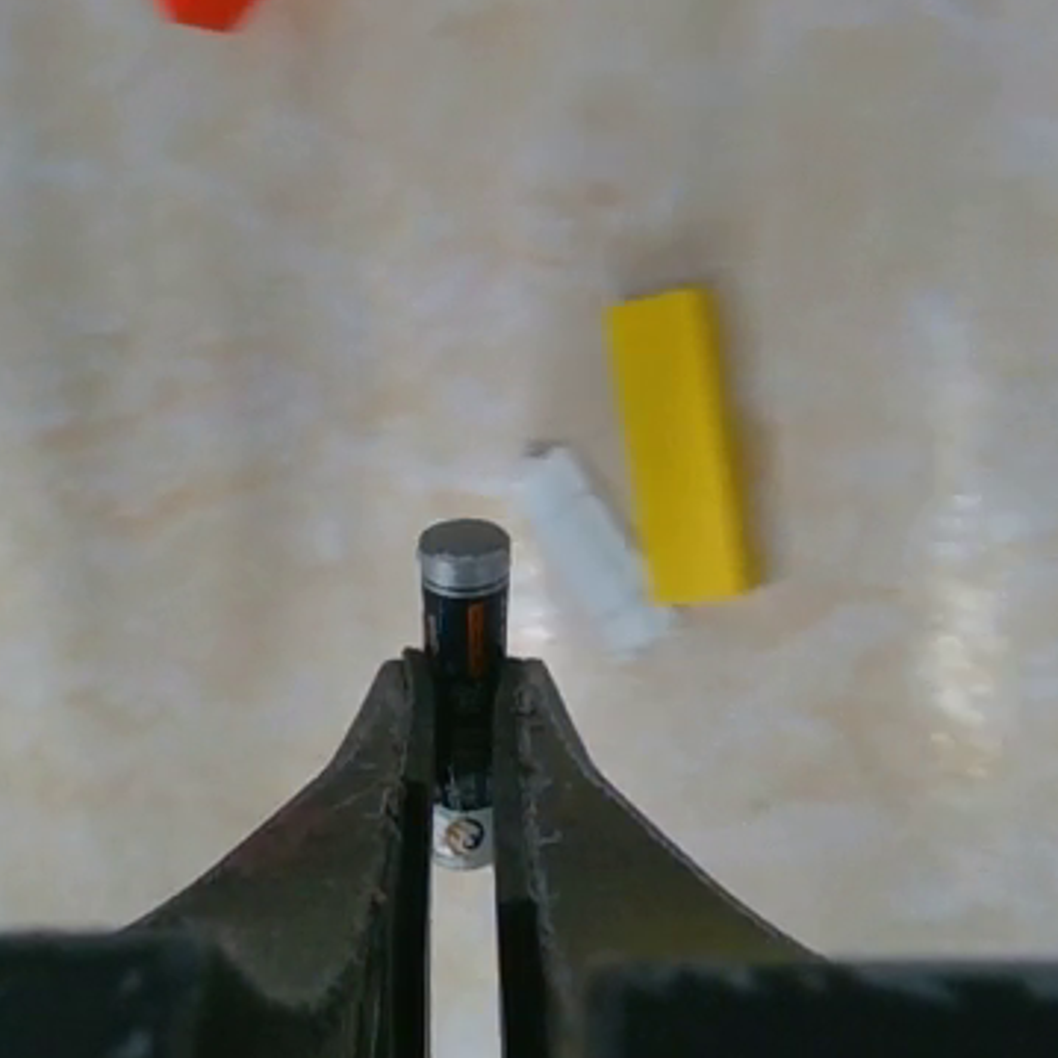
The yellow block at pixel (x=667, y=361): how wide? Probably around 26 mm.
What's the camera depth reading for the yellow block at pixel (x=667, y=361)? 307 mm or so.
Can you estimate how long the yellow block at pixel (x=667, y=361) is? Looks like 74 mm.
